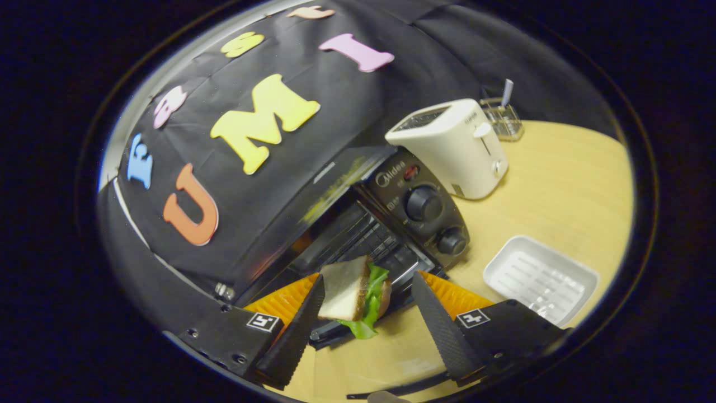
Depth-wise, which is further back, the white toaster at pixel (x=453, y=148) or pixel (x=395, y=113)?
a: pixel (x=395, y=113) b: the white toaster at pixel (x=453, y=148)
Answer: a
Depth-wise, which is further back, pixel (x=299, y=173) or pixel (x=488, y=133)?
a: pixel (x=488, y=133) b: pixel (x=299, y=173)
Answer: b
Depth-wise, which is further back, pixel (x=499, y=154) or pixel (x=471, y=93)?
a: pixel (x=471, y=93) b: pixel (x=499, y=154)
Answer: a
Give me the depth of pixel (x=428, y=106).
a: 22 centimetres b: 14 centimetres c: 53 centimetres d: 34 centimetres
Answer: c
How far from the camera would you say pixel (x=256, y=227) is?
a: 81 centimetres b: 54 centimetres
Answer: b
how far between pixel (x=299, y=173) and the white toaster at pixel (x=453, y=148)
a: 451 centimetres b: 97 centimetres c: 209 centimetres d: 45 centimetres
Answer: d
